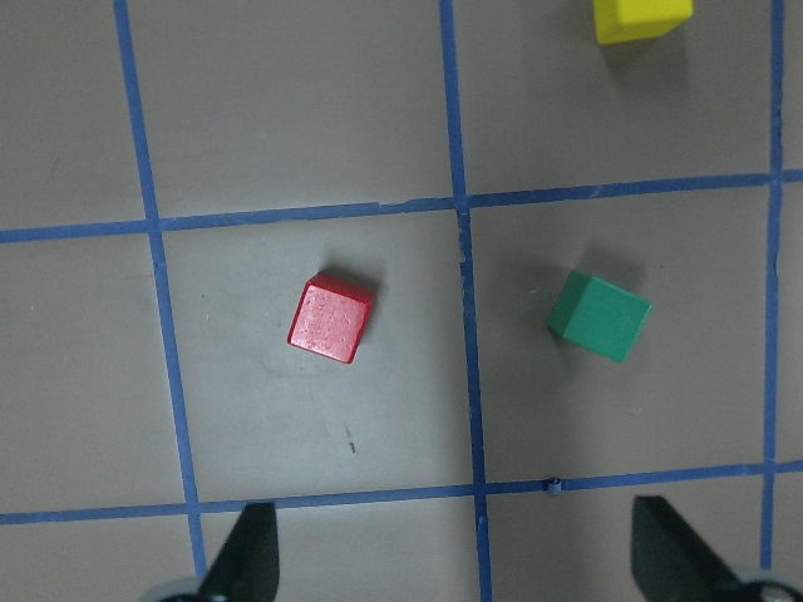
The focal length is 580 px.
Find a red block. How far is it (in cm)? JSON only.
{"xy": [333, 312], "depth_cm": 40.9}
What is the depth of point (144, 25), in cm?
42.3
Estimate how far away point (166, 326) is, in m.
0.459
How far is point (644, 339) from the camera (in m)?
0.461
